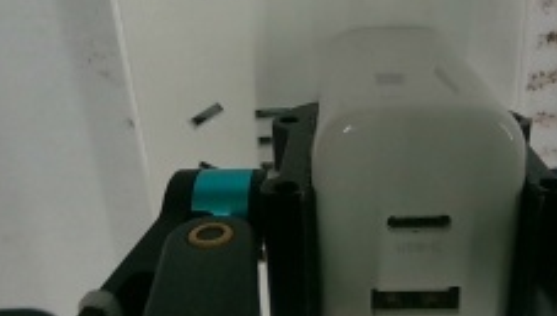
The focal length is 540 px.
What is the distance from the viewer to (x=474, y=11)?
10.4 centimetres

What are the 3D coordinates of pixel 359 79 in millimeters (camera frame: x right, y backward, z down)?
(12, -78, -12)

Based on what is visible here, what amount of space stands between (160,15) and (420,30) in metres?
0.05

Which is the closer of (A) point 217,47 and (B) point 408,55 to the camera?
(B) point 408,55

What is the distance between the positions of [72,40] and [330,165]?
9.5 cm

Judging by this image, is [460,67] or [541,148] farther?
[541,148]

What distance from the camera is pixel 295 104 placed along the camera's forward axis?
115 mm

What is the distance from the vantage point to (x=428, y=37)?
107 millimetres

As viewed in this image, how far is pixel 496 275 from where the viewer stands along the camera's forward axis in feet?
0.26

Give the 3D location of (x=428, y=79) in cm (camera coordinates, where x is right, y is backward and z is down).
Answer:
(2.2, -7.5, -1.1)

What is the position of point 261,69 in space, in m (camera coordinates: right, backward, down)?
(-0.003, -0.113, -0.019)

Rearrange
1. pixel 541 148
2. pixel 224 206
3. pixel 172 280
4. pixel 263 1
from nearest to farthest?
pixel 172 280 → pixel 224 206 → pixel 263 1 → pixel 541 148

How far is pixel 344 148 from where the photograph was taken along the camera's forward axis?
2.90 inches

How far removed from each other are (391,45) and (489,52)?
0.076 ft

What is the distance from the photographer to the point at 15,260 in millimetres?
174

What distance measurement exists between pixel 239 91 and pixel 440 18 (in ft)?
0.15

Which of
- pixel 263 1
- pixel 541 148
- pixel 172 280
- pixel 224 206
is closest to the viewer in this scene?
pixel 172 280

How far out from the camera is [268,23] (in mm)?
108

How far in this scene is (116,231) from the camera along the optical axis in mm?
167

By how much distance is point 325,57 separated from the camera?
11.0 cm

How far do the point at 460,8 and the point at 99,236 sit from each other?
0.403 feet

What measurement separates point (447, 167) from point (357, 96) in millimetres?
16

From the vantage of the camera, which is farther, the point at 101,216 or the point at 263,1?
the point at 101,216
